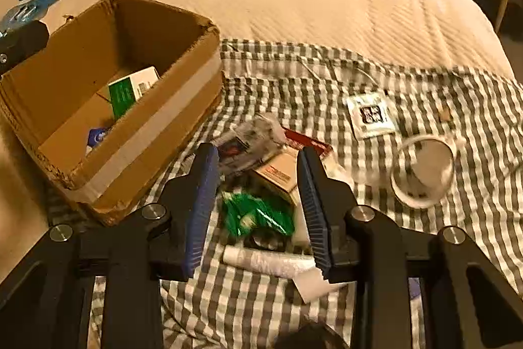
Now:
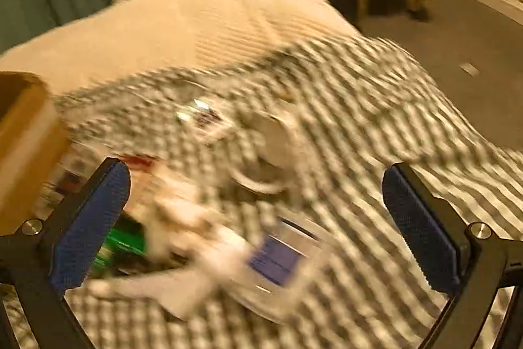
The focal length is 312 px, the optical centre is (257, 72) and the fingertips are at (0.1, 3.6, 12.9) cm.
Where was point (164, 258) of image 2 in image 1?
[303, 242]
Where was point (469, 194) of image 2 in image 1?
out of view
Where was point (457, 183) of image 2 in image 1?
out of view
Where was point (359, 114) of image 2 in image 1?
[502, 160]
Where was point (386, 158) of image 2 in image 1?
[510, 210]
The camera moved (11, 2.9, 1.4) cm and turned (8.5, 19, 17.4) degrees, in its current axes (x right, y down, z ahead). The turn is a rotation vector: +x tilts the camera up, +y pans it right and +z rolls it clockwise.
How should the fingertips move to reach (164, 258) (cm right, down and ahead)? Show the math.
Match in image 1: (303, 242)
Lens distortion: too large to triangulate
Estimated depth ≈ 25.6 cm
Right of the camera ≈ -9.1 cm
Down from the camera ≈ 18.2 cm
Offset = (right, down, depth) - fingertips = (-9.1, 18.2, 25.6) - (0.1, 3.6, 12.9) = (-9.2, 14.6, 12.7) cm
Would the fingertips close on that exact spot? no
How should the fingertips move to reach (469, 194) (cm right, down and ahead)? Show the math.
Match in image 1: out of view, so can't triangulate
Estimated depth ≈ 22.2 cm
Right of the camera ≈ 19.6 cm
Down from the camera ≈ 11.3 cm
Offset = (right, down, depth) - fingertips = (19.6, 11.3, 22.2) - (0.1, 3.6, 12.9) = (19.5, 7.7, 9.3) cm
Would the fingertips close on that exact spot? no
